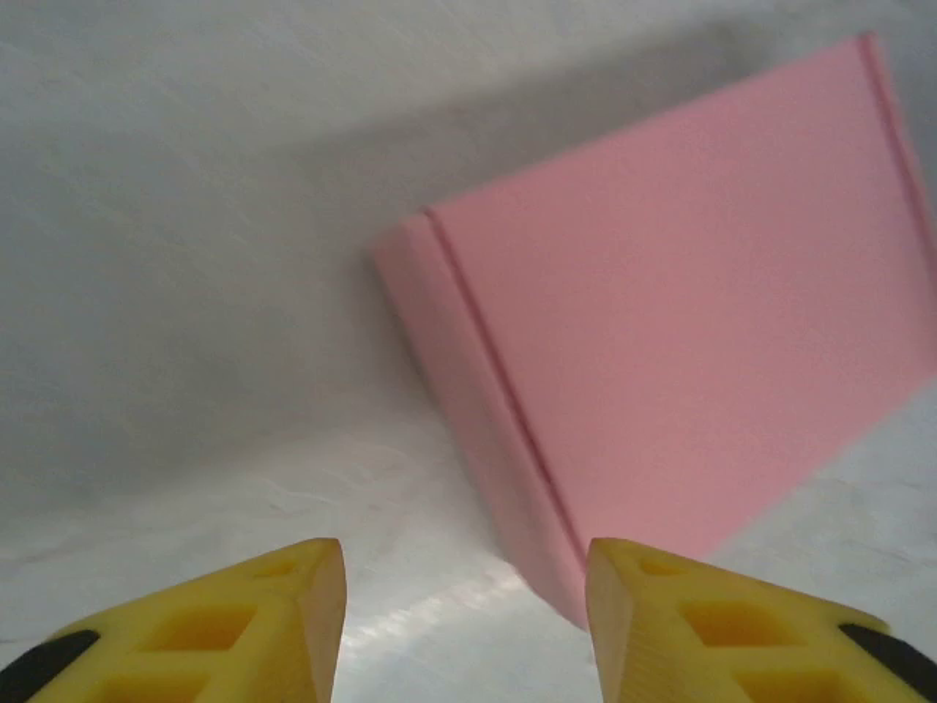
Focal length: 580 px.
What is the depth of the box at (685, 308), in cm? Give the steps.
Real size ≈ 10.1 cm
Edges: (616, 135), (766, 507)
Apparent size = √((766 - 616)² + (507 - 135)²) = 401 px
Depth = focal length × real size / apparent size = 580 × 10.1 / 401 = 14.6 cm
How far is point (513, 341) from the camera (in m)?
0.121
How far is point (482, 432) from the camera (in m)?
0.138
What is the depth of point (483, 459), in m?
0.147
